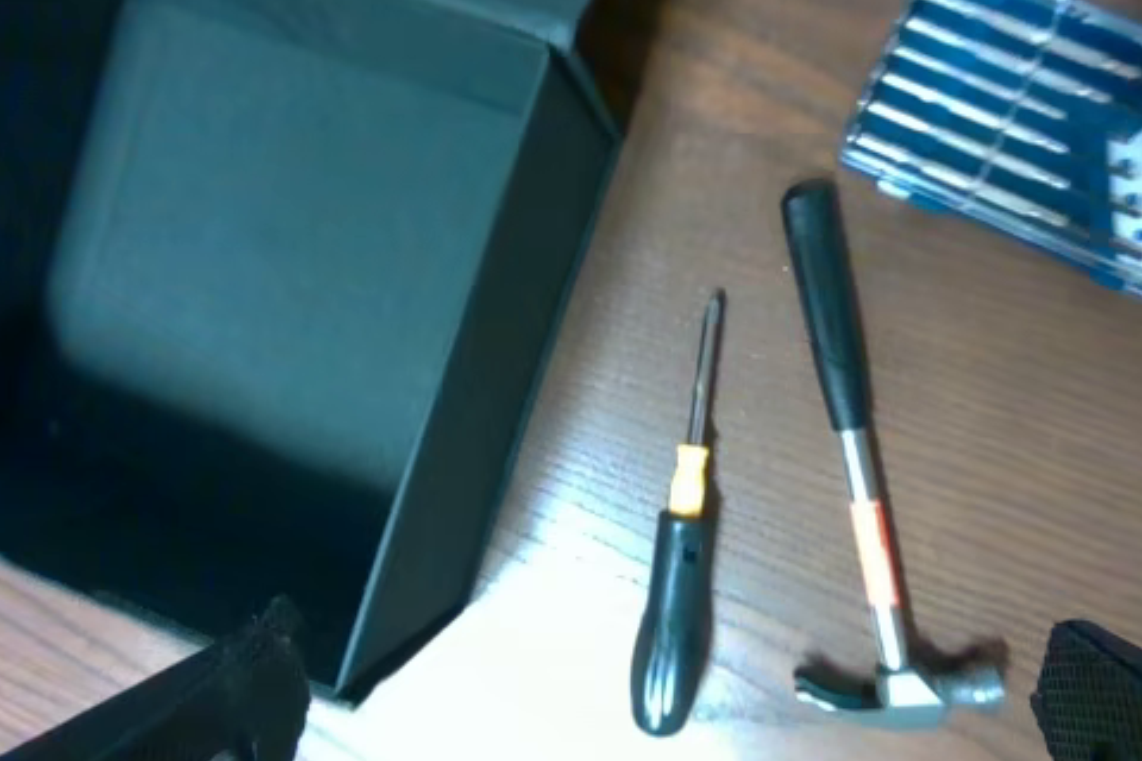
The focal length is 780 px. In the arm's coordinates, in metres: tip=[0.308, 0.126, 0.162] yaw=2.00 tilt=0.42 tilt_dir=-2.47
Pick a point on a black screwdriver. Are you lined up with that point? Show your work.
Black screwdriver: at (674, 638)
Going straight down, the gripper lands at: (718, 496)
Offset right in the image: about -0.014 m
Offset up in the image: about -0.047 m
Image right, in the arm's axes = (cos(yaw), sin(yaw)) = (cos(2.00), sin(2.00)) = (-0.416, 0.909)
Image up, in the arm's axes = (-sin(yaw), cos(yaw)) = (-0.909, -0.416)
Move = offset right * image right + offset up * image up = -0.014 * (-0.416, 0.909) + (-0.047) * (-0.909, -0.416) = (0.049, 0.007) m
Goal = tip + move = (0.308, 0.126) + (0.049, 0.007) = (0.357, 0.133) m
Distance to move = sqrt(0.049^2 + 0.007^2) = 0.049 m
Lined up (within 0.02 m)? 0.049 >= 0.02, so no
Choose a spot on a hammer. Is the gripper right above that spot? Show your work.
Hammer: at (900, 702)
Going straight down, the gripper lands at: (718, 496)
Offset right in the image: about 0.061 m
Offset up in the image: about -0.066 m
Image right, in the arm's axes = (cos(yaw), sin(yaw)) = (cos(2.00), sin(2.00)) = (-0.416, 0.909)
Image up, in the arm's axes = (-sin(yaw), cos(yaw)) = (-0.909, -0.416)
Move = offset right * image right + offset up * image up = 0.061 * (-0.416, 0.909) + (-0.066) * (-0.909, -0.416) = (0.035, 0.083) m
Goal = tip + move = (0.308, 0.126) + (0.035, 0.083) = (0.343, 0.209) m
Distance to move = sqrt(0.035^2 + 0.083^2) = 0.090 m
Lined up (within 0.02 m)? 0.090 >= 0.02, so no
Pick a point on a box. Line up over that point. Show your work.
Box: at (260, 174)
Going straight down, the gripper lands at: (718, 496)
Offset right in the image: about -0.170 m
Offset up in the image: about 0.115 m
Image right, in the arm's axes = (cos(yaw), sin(yaw)) = (cos(2.00), sin(2.00)) = (-0.416, 0.909)
Image up, in the arm's axes = (-sin(yaw), cos(yaw)) = (-0.909, -0.416)
Move = offset right * image right + offset up * image up = -0.170 * (-0.416, 0.909) + 0.115 * (-0.909, -0.416) = (-0.034, -0.202) m
Goal = tip + move = (0.308, 0.126) + (-0.034, -0.202) = (0.274, -0.076) m
Distance to move = sqrt((-0.034)^2 + (-0.202)^2) = 0.205 m
Lined up before the move (within 0.02 m)? 0.205 >= 0.02, so no
